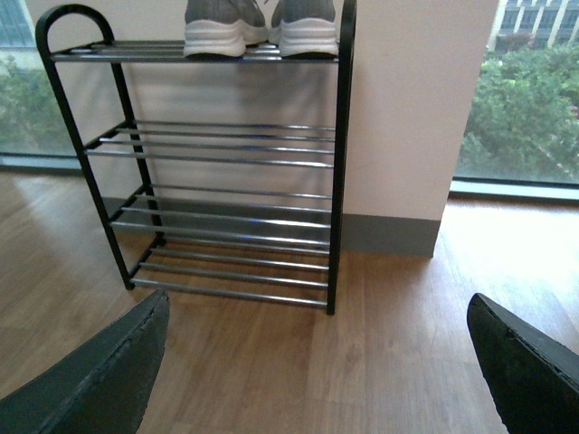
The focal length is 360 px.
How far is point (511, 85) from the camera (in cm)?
108.9
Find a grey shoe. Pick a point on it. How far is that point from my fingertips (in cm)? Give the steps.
Where the fingertips would meet: pixel (318, 302), depth ~ 10.0 cm
Grey shoe: pixel (220, 26), depth ~ 49.4 cm
Forward = object depth - fingertip depth = 49.4 - 10.0 = 39.4 cm
Right of the fingertips ~ -10.4 cm
Down from the fingertips ~ -29.2 cm
Total distance = sqrt(forward**2 + right**2 + down**2) = sqrt(39.4**2 + (-10.4)**2 + (-29.2)**2) = 50.1 cm
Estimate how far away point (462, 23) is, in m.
0.63
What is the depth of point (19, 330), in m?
0.77
